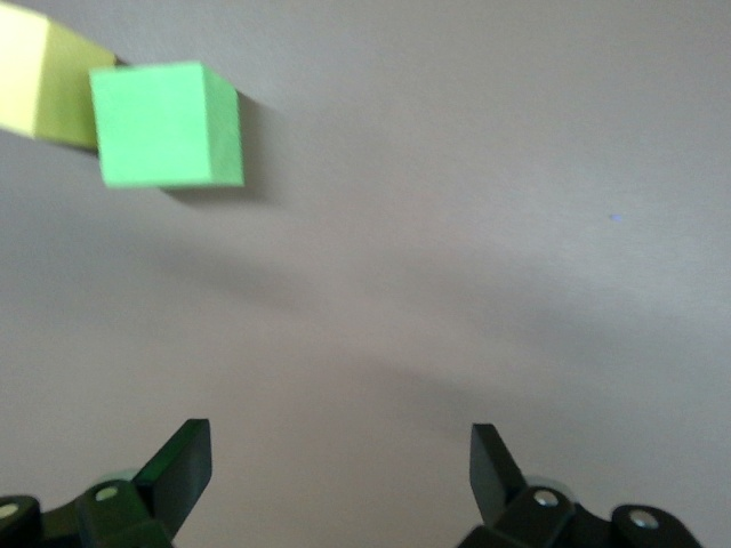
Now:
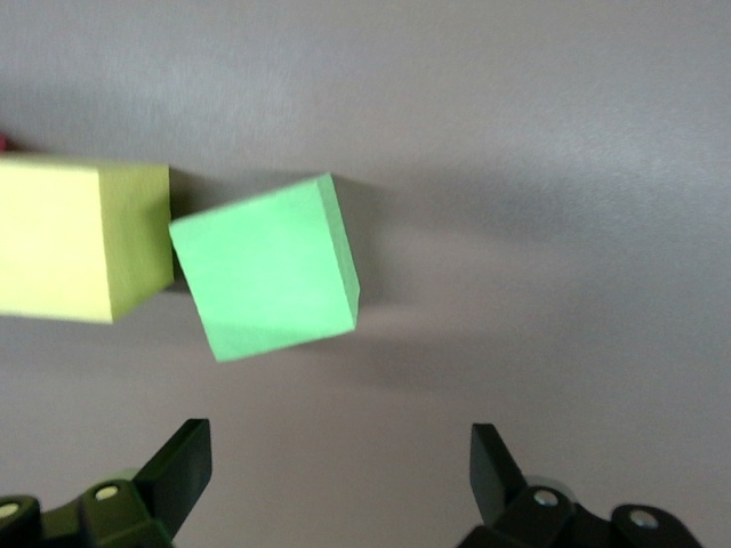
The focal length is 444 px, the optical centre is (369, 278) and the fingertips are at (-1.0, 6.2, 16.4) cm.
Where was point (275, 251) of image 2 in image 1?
[163, 107]
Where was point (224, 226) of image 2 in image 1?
[129, 81]
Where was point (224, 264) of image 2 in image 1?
[124, 109]
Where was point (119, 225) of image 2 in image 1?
[58, 72]
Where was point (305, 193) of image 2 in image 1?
[191, 68]
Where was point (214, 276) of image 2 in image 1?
[115, 117]
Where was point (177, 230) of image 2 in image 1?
[94, 75]
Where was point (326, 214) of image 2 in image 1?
[204, 87]
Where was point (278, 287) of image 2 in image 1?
[160, 134]
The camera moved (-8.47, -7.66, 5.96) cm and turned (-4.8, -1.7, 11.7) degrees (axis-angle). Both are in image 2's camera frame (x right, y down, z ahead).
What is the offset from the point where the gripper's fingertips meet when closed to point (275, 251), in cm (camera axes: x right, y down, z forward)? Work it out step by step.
In image 1: (163, 107)
Lens distortion: small
Corrected for the turn = (163, 107) rotated by (4.8, 1.7, -11.7) degrees = (138, 112)
Disparity in y = 112 − 251 = -139 px
Pixels from centre = 112 − 278 = -166 px
Depth = (focal length × move down − pixels from centre × move ahead) ÷ disparity = (444 × (-7.66) − (-166) × 5.96) ÷ (-139) = (-3401.04 − (-989.36)) ÷ (-139) = -2411.68 ÷ (-139) = 17.4 cm
Right of the camera = (x − centre x) × depth ÷ focal length = (275 − 369) × 17.4 ÷ 444 = -3.7 cm
Down from the camera = (y − centre y) × depth ÷ focal length = (251 − 278) × 17.4 ÷ 444 = -1.1 cm
Offset = (right, down, depth) − fingertips = (-3.7, -1.1, 17.4) − (-1.0, 6.2, 16.4) = (-2.7, -7.3, 1.0) cm
If I closed now, would that point be between the fingertips? no
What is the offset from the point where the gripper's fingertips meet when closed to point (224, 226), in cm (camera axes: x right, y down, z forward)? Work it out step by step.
In image 1: (129, 81)
Lens distortion: small
Corrected for the turn = (129, 81) rotated by (4.8, 1.7, -11.7) degrees = (98, 92)
Disparity in y = 92 − 226 = -134 px
Pixels from centre = 92 − 278 = -186 px
Depth = (focal length × move down − pixels from centre × move ahead) ÷ disparity = (444 × (-7.66) − (-186) × 5.96) ÷ (-134) = (-3401.04 − (-1108.56)) ÷ (-134) = -2292.48 ÷ (-134) = 17.1 cm
Right of the camera = (x − centre x) × depth ÷ focal length = (224 − 369) × 17.1 ÷ 444 = -5.6 cm
Down from the camera = (y − centre y) × depth ÷ focal length = (226 − 278) × 17.1 ÷ 444 = -2.0 cm
Offset = (right, down, depth) − fingertips = (-5.6, -2.0, 17.1) − (-1.0, 6.2, 16.4) = (-4.6, -8.2, 0.7) cm
If I closed now, would that point be between the fingertips? no
